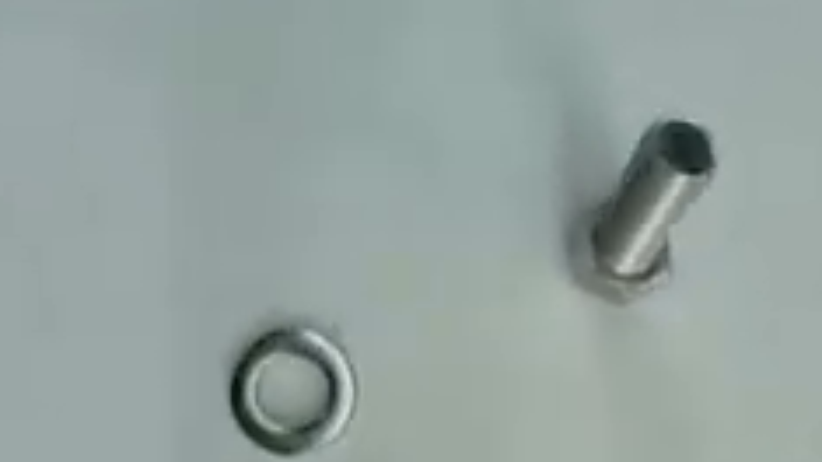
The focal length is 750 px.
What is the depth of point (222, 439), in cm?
20.0
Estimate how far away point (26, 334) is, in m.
0.208
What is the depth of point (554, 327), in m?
0.212
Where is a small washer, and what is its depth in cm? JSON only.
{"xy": [292, 341], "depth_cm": 20.8}
